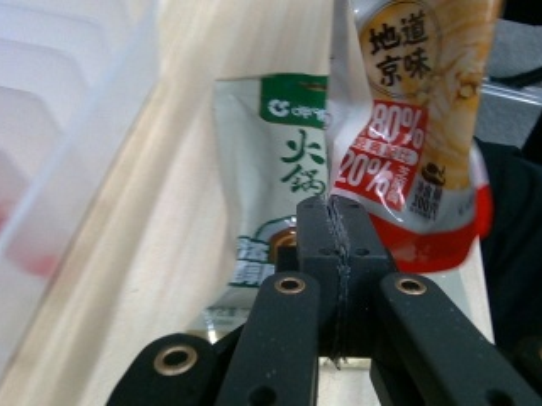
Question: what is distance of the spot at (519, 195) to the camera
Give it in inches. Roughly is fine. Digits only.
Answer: 12

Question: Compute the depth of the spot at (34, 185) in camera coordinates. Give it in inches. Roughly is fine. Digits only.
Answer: 5

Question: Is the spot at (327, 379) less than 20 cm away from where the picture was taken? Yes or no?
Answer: yes

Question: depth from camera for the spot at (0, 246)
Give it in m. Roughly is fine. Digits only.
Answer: 0.12

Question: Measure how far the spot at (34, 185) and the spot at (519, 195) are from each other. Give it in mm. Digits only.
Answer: 330

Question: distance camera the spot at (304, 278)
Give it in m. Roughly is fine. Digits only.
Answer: 0.07

